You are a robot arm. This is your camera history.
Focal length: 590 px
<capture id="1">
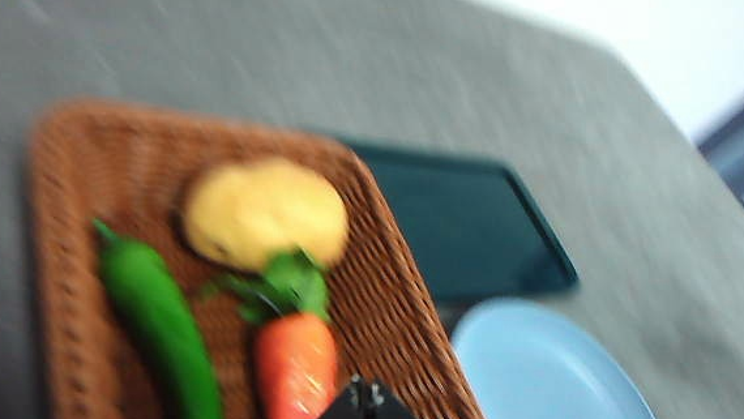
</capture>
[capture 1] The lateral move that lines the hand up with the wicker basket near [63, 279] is 0.120 m to the left.
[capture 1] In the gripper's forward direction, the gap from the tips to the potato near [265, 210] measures 0.187 m.
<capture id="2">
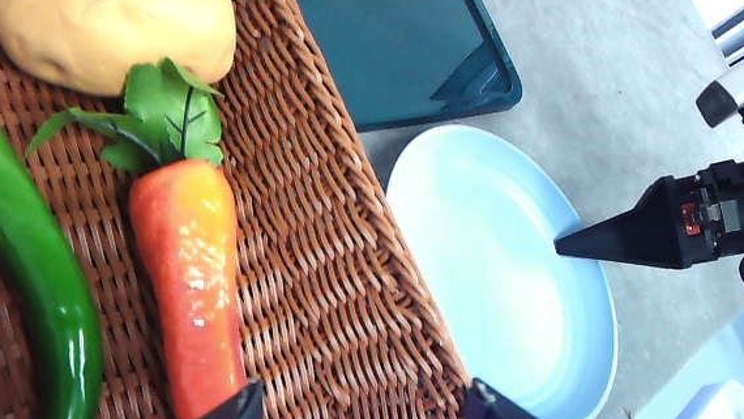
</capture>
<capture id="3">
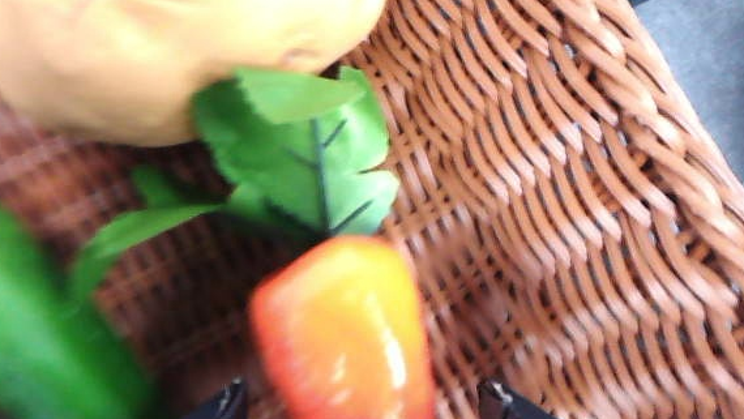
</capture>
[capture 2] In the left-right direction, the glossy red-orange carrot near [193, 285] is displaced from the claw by 0.064 m to the left.
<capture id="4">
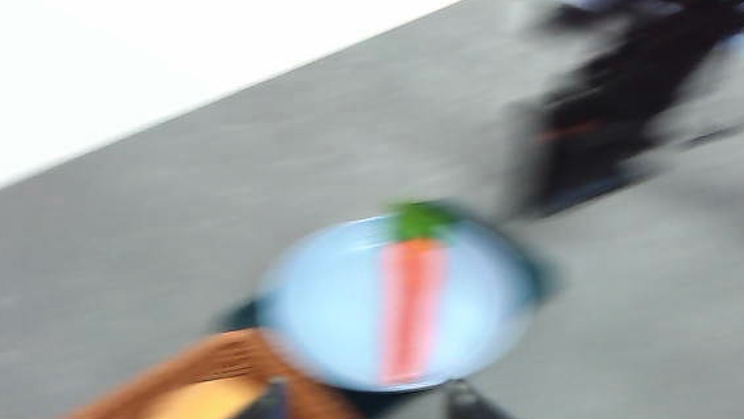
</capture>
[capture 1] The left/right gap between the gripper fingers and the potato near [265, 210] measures 0.052 m to the left.
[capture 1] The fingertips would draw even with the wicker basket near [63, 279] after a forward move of 0.106 m.
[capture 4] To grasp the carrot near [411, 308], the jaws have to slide right.
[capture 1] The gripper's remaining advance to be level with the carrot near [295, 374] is 0.135 m.
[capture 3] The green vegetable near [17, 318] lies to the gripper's left.
